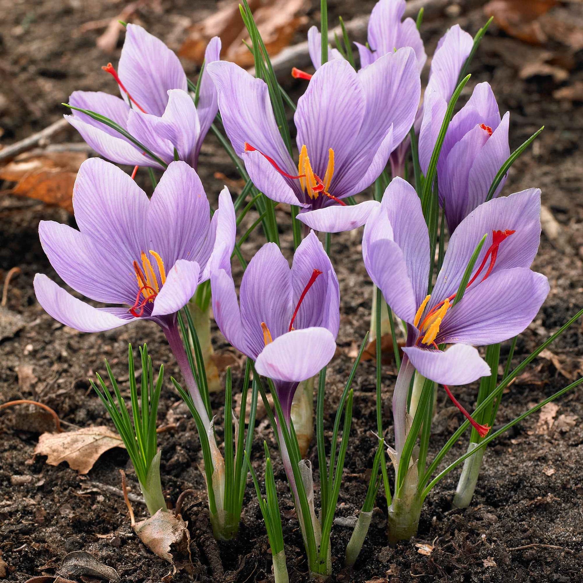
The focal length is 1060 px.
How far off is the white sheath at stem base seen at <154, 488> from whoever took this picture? Approx. 14.4 inches
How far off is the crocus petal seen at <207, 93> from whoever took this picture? Approx. 14.7 inches
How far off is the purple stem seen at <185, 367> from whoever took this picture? Approx. 13.1 inches
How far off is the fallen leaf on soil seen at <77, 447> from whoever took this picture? Approx. 16.4 inches
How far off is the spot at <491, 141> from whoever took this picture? Approx. 12.6 inches
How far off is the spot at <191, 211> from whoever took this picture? Approx. 12.9 inches
